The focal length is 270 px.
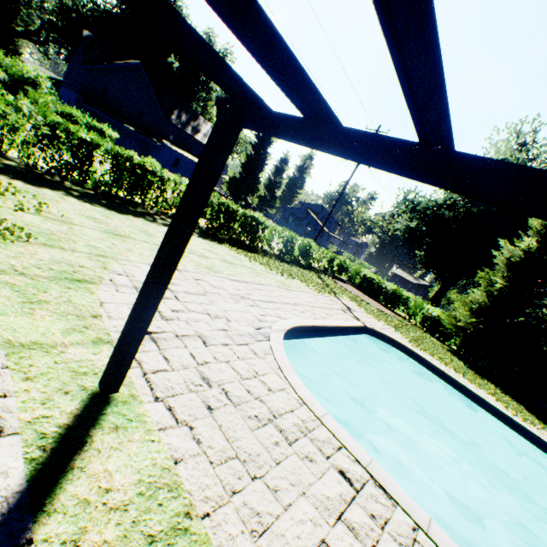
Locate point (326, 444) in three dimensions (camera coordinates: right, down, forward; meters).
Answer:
(0.72, 2.35, 3.77)

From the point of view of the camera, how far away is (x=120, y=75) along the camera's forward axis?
1433 inches

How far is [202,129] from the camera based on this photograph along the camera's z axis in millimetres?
49406

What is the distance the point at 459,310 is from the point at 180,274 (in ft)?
58.0

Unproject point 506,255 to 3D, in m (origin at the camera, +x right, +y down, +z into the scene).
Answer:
(15.26, -1.20, 17.92)

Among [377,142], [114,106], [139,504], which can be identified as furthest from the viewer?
[114,106]

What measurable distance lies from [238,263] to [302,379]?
502 centimetres

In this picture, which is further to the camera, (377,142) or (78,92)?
(78,92)

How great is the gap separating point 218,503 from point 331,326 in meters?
7.28

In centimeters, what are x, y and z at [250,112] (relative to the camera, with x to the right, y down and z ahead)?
(-18, -126, 213)

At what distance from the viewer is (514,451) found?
998 cm

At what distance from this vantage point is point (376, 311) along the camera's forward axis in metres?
17.1

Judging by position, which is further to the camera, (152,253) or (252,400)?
(152,253)

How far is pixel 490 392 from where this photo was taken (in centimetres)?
1224

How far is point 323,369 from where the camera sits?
11.3 m

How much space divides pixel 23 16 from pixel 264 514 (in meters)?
97.3

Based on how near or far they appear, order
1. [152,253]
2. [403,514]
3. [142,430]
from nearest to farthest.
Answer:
[142,430]
[403,514]
[152,253]

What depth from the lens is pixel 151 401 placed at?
2984 millimetres

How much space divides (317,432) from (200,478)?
6.37 ft

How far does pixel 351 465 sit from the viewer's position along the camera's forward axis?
364cm

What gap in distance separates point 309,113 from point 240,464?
3.24 metres

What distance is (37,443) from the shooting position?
2.12 m

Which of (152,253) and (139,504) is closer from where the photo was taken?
(139,504)
